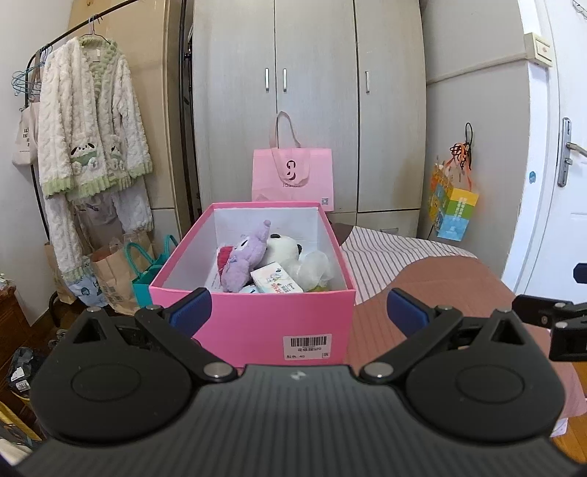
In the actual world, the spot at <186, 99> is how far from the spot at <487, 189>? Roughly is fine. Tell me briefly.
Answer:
Roughly 1287 mm in a straight line.
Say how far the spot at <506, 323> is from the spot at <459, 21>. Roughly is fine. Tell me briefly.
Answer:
roughly 1216 mm
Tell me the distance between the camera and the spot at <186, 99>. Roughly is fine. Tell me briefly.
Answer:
Roughly 1095 mm from the viewpoint.
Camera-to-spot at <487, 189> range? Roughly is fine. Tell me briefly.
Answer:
About 761 mm from the camera.
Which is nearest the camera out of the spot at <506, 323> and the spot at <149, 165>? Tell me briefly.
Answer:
The spot at <506, 323> sits closer.
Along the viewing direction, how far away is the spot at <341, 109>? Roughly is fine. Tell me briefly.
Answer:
It's 1081 mm away.
